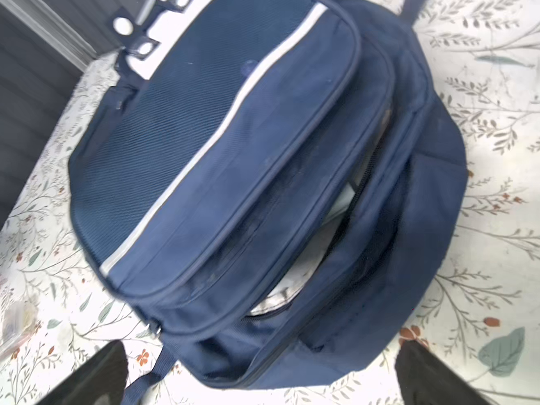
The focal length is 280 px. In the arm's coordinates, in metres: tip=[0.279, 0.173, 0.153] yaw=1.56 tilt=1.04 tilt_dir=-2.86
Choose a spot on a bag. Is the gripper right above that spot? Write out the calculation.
Bag: pixel (267, 161)
Spot straight below the gripper: (329, 358)
Offset right in the image ~ -0.008 m
Offset up in the image ~ 0.094 m
Image right, in the arm's axes = (cos(yaw), sin(yaw)) = (cos(1.56), sin(1.56)) = (0.011, 1.000)
Image up, in the arm's axes = (-sin(yaw), cos(yaw)) = (-1.000, 0.011)
Move = offset right * image right + offset up * image up = -0.008 * (0.011, 1.000) + 0.094 * (-1.000, 0.011) = (-0.094, -0.007) m
New position = tip + move = (0.279, 0.173) + (-0.094, -0.007) = (0.185, 0.166) m
Length of the move = sqrt((-0.094)**2 + (-0.007)**2) = 0.094 m
Lined up (within 0.02 m)? 0.094 >= 0.02, so no
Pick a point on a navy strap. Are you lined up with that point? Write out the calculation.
Navy strap: pixel (141, 385)
Spot straight below the gripper: (329, 358)
Offset right in the image ~ -0.195 m
Offset up in the image ~ -0.019 m
Image right, in the arm's axes = (cos(yaw), sin(yaw)) = (cos(1.56), sin(1.56)) = (0.011, 1.000)
Image up, in the arm's axes = (-sin(yaw), cos(yaw)) = (-1.000, 0.011)
Move = offset right * image right + offset up * image up = -0.195 * (0.011, 1.000) + (-0.019) * (-1.000, 0.011) = (0.017, -0.195) m
New position = tip + move = (0.279, 0.173) + (0.017, -0.195) = (0.296, -0.022) m
Length of the move = sqrt(0.017**2 + (-0.195)**2) = 0.196 m
Lined up (within 0.02 m)? 0.196 >= 0.02, so no
